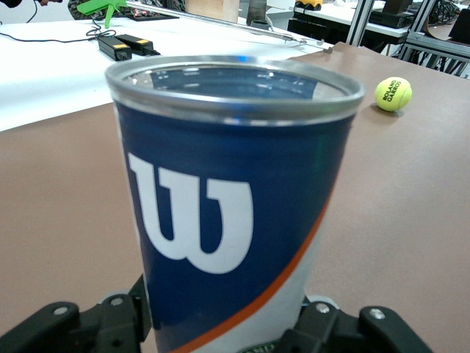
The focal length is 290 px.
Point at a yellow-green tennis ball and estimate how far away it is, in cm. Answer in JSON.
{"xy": [393, 92], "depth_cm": 57.3}
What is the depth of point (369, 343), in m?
0.099
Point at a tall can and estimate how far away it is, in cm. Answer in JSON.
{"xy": [233, 140], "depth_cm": 7.1}
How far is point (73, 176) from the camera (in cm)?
34.6
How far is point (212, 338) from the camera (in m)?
0.099
